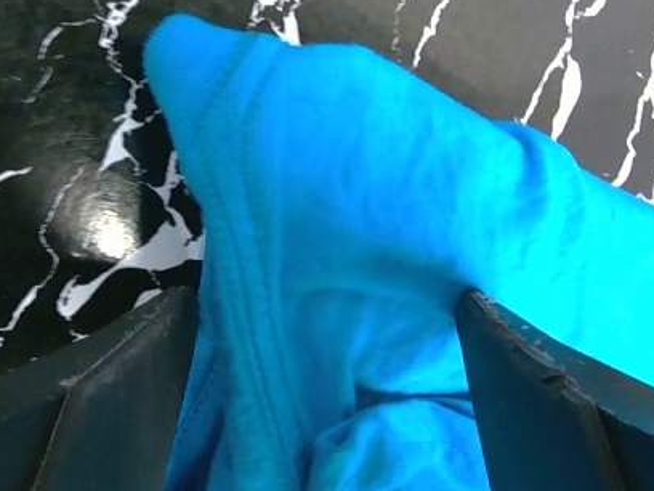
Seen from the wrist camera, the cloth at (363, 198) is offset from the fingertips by 0.9 centimeters right.
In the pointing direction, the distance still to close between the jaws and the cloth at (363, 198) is 1.1 centimeters.
